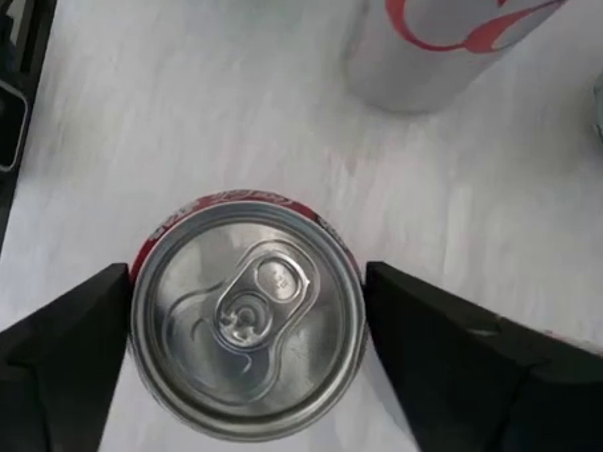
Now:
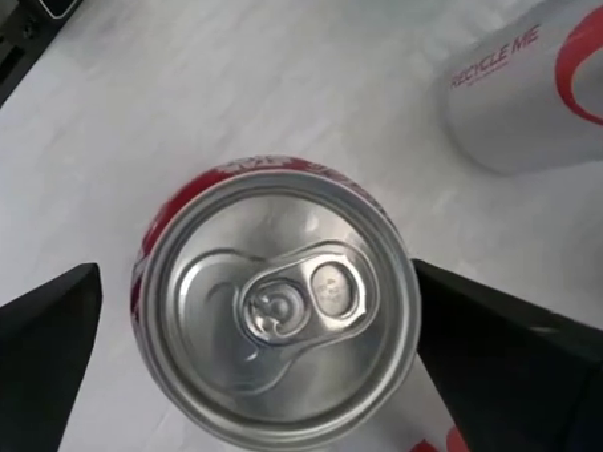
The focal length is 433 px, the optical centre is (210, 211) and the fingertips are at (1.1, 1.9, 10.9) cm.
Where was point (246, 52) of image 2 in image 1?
[171, 112]
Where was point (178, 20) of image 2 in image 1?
[104, 118]
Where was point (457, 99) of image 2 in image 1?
[354, 70]
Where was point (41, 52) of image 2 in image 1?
[12, 198]
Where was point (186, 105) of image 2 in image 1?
[142, 180]
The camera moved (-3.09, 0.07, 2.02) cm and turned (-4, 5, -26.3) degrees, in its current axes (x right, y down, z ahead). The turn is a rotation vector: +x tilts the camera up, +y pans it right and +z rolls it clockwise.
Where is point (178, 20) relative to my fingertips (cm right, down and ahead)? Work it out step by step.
In image 1: (104, 118)
Lens distortion: small
Corrected for the turn = (104, 118) rotated by (4, -5, 26.3) degrees = (124, 37)
Parallax in x = 124 − 178 = -54 px
Pixels from centre = 124 − 210 = -86 px
Depth = (focal length × move right − pixels from centre × move ahead) / parallax = (433 × (-3.09) − (-86) × 2.02) / (-54) = (-1337.97 − (-173.72)) / (-54) = -1164.25 / (-54) = 21.6 cm
Right of the camera = (x − centre x) × depth / focal length = (178 − 210) × 21.6 / 433 = -1.6 cm
Down from the camera = (y − centre y) × depth / focal length = (20 − 211) × 21.6 / 433 = -9.5 cm
Offset = (right, down, depth) − fingertips = (-1.6, -9.5, 21.6) − (1.1, 1.9, 10.9) = (-2.7, -11.4, 10.7) cm
Between the fingers? no
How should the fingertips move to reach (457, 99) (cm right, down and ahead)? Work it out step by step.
In image 1: (354, 70)
Lens distortion: small
Corrected for the turn = (354, 70) rotated by (4, -5, 26.3) degrees = (370, 112)
Parallax in x = 370 − 457 = -87 px
Pixels from centre = 370 − 210 = 160 px
Depth = (focal length × move right − pixels from centre × move ahead) / parallax = (433 × (-3.09) − 160 × 2.02) / (-87) = (-1337.97 − 323.2) / (-87) = -1661.17 / (-87) = 19.1 cm
Right of the camera = (x − centre x) × depth / focal length = (457 − 210) × 19.1 / 433 = 10.9 cm
Down from the camera = (y − centre y) × depth / focal length = (99 − 211) × 19.1 / 433 = -4.9 cm
Offset = (right, down, depth) − fingertips = (10.9, -4.9, 19.1) − (1.1, 1.9, 10.9) = (9.8, -6.8, 8.2) cm
Between the fingers? no
